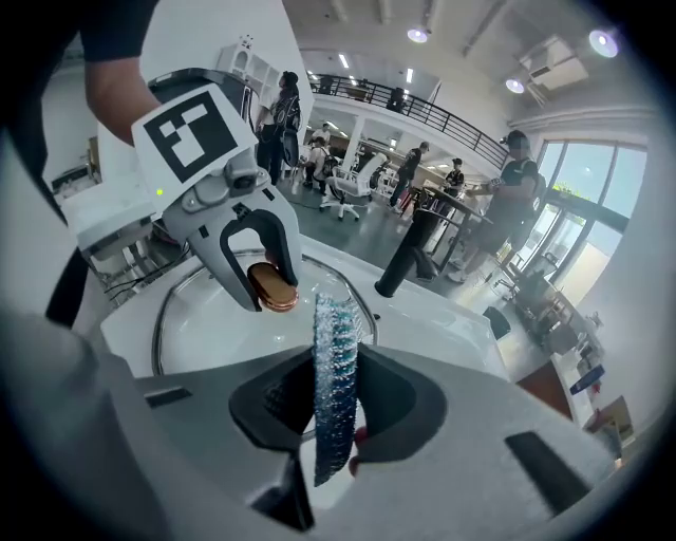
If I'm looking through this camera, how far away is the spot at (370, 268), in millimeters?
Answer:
365 millimeters
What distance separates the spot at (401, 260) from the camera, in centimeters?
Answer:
27.2 centimeters
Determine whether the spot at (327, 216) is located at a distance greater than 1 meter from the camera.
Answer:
yes
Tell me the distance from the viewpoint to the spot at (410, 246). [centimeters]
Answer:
25.4 centimeters
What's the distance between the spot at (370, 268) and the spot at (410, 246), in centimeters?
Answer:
12.8 centimeters
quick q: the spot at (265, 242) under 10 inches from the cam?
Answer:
yes
